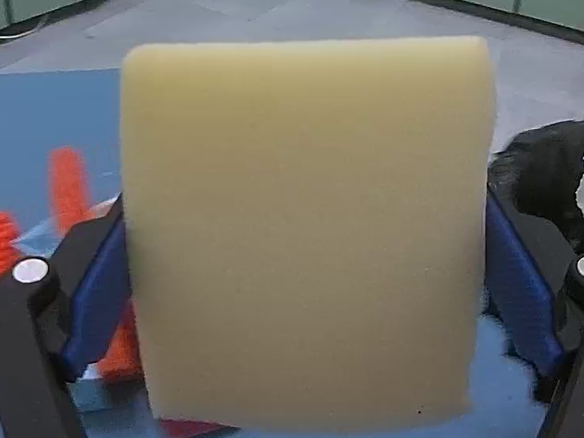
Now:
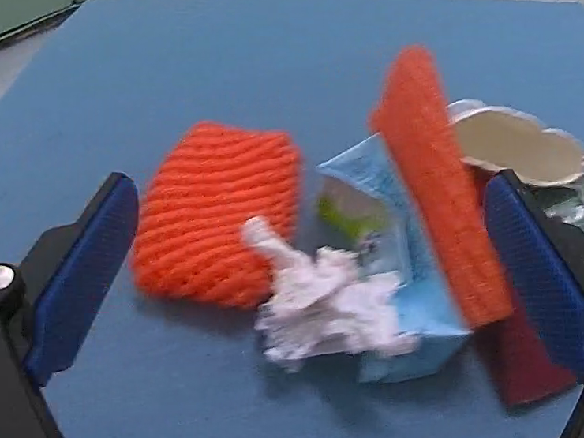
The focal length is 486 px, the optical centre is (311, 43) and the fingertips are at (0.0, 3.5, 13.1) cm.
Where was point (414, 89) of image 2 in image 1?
[63, 183]
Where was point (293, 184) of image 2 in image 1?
[7, 254]
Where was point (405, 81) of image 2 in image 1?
[57, 176]
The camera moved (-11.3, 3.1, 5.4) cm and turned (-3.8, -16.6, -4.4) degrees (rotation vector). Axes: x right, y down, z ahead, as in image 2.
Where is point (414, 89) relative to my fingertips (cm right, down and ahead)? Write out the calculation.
Match in image 1: (63, 183)
Lens distortion: too large to triangulate
Estimated depth ≈ 20.6 cm
Right of the camera = (x - centre x) × depth / focal length = (414 - 311) × 20.6 / 486 = 4.4 cm
Down from the camera = (y - centre y) × depth / focal length = (89 - 43) × 20.6 / 486 = 1.9 cm
Offset = (right, down, depth) - fingertips = (4.4, 1.9, 20.6) - (0.0, 3.5, 13.1) = (4.4, -1.6, 7.5) cm
Between the fingers? no
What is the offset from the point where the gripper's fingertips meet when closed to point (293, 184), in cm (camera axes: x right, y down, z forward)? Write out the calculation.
Match in image 1: (7, 254)
Lens distortion: too large to triangulate
Estimated depth ≈ 24.3 cm
Right of the camera ≈ -0.9 cm
Down from the camera ≈ 7.3 cm
Offset = (right, down, depth) - fingertips = (-0.9, 7.3, 24.3) - (0.0, 3.5, 13.1) = (-0.9, 3.8, 11.2) cm
Between the fingers? no
